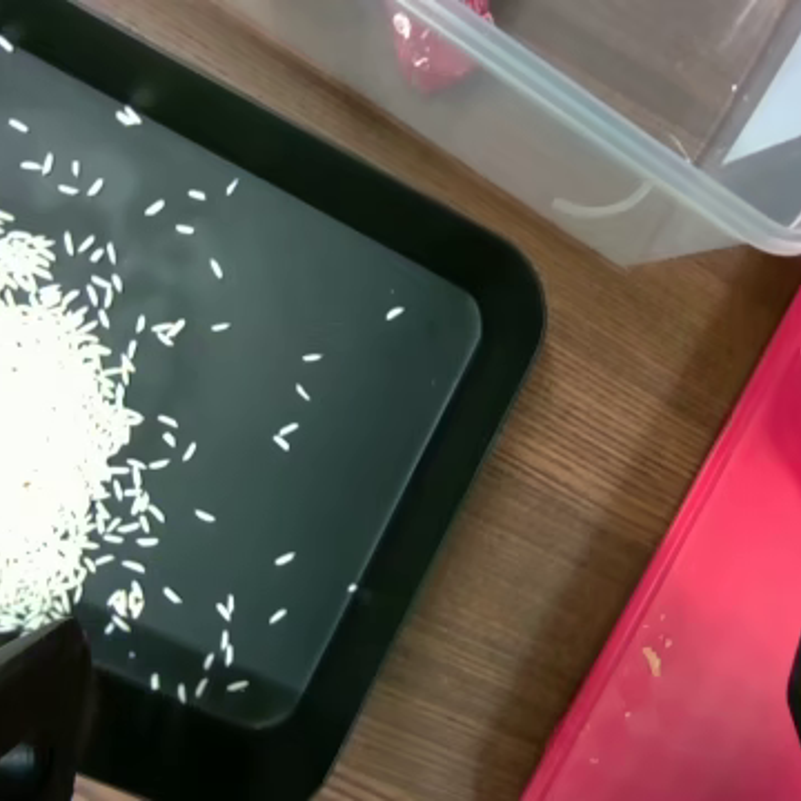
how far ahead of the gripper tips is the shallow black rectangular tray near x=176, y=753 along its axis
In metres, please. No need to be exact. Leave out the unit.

0.08

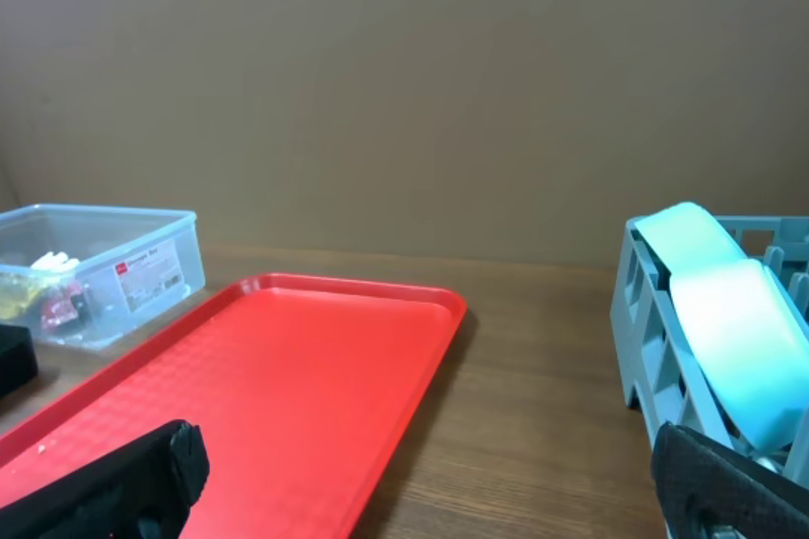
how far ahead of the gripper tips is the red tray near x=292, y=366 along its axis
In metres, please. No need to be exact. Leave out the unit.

0.30

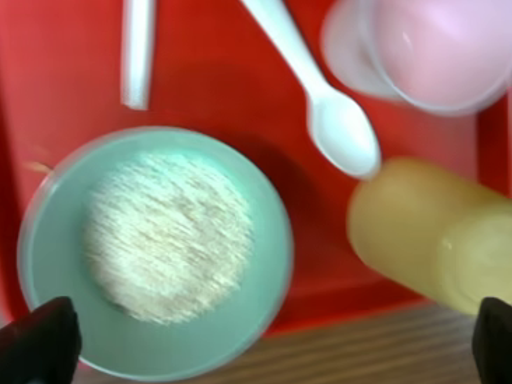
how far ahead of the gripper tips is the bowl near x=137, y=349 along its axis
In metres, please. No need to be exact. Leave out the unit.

0.09

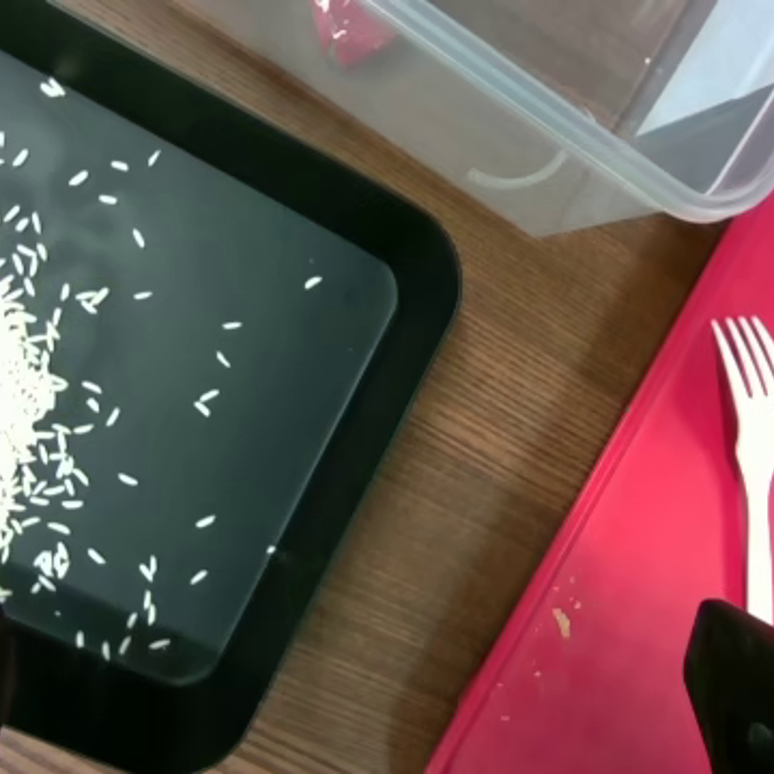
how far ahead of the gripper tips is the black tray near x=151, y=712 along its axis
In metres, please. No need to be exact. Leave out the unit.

0.09

